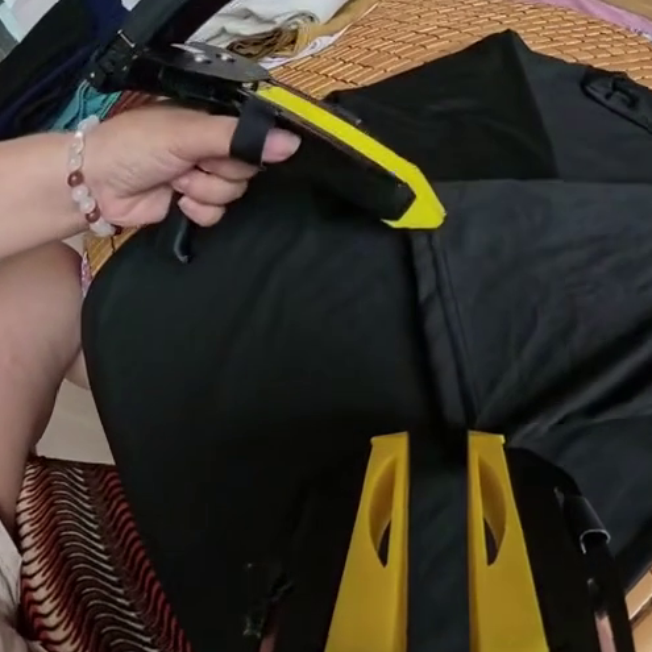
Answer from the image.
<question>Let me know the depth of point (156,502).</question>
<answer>Looks like 26.7 cm.</answer>
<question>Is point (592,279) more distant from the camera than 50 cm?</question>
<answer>no</answer>
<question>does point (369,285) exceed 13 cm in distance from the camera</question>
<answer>yes</answer>
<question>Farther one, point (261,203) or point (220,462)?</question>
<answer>Point (261,203), it's more distant.</answer>
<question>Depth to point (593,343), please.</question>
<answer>Its depth is about 20.0 cm.</answer>
